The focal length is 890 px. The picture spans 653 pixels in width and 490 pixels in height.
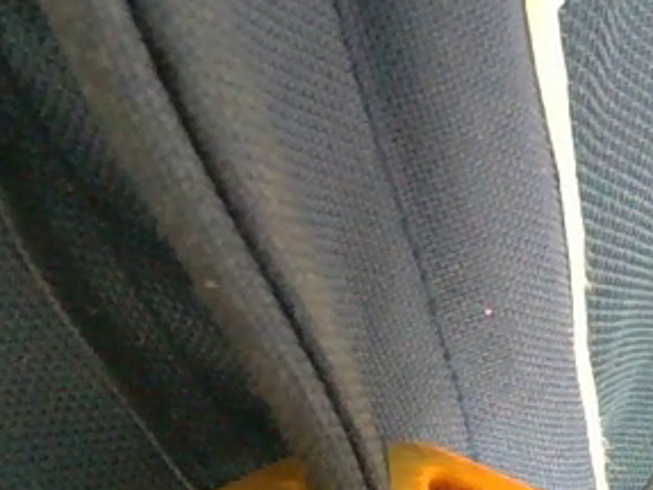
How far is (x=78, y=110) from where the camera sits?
7.0 centimetres

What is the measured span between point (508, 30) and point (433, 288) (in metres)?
0.03

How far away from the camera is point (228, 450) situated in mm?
95

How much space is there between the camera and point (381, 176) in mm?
89

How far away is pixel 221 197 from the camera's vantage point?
6.6 cm

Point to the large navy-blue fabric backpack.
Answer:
(87, 83)

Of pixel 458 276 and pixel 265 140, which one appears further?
pixel 458 276

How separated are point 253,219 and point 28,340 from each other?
0.03m

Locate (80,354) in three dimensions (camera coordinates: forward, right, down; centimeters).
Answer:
(8.5, -2.3, 1.0)

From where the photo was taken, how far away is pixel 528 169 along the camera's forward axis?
0.10m

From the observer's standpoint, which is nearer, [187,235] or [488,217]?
[187,235]

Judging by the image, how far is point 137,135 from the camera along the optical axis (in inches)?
2.42

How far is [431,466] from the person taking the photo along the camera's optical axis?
0.283ft

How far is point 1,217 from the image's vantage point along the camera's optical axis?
76 mm

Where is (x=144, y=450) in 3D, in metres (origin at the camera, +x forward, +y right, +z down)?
(0.093, -0.019, 0.021)

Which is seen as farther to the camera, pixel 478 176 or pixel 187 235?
pixel 478 176

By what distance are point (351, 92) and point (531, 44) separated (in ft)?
0.07

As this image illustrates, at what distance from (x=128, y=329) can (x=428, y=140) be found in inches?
1.35
